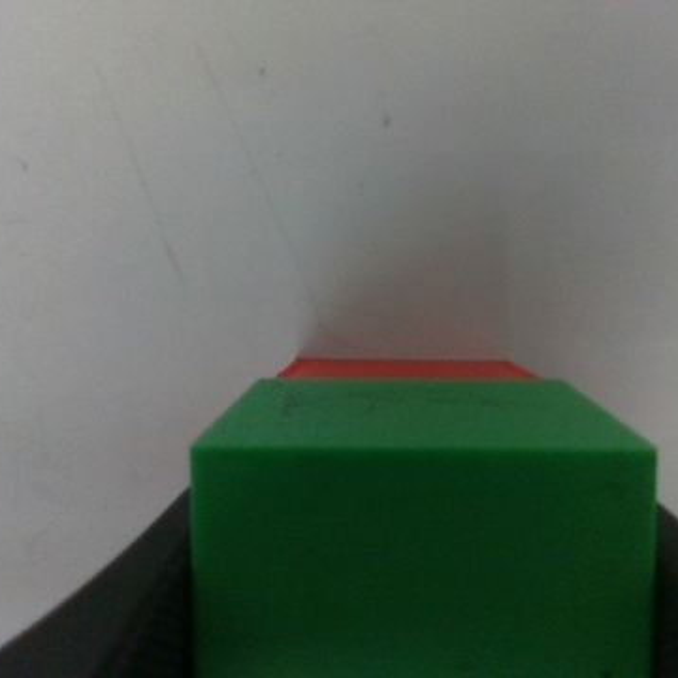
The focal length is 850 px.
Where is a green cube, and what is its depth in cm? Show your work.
Position in the image: (424, 511)
Edge pixels: (193, 529), (654, 529)
Size in pixels = 654 − 193 = 461 px
Real size ≈ 5.4 cm
Depth = focal length × real size ÷ size in pixels = 850 × 5.4 ÷ 461 = 10.0 cm
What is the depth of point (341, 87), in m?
0.19
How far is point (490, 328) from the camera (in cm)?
19.3
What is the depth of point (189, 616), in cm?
9.8
